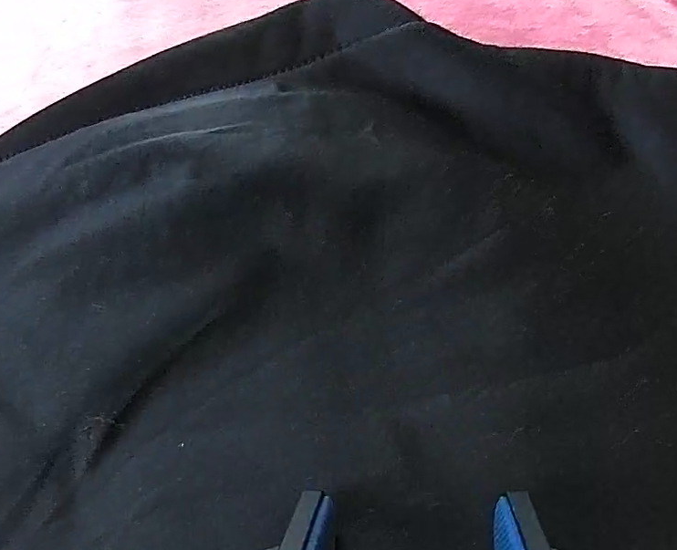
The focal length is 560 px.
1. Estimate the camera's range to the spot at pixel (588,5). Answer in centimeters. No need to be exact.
Roughly 28 centimeters from the viewpoint.
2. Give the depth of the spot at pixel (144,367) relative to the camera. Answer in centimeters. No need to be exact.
14 centimeters.
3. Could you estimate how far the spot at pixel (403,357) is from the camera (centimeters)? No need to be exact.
14 centimeters, roughly.
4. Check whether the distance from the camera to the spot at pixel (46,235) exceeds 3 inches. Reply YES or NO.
YES
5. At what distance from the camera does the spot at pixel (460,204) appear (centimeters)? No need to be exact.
The spot at pixel (460,204) sits about 16 centimeters away.
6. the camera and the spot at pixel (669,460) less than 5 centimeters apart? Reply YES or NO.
NO
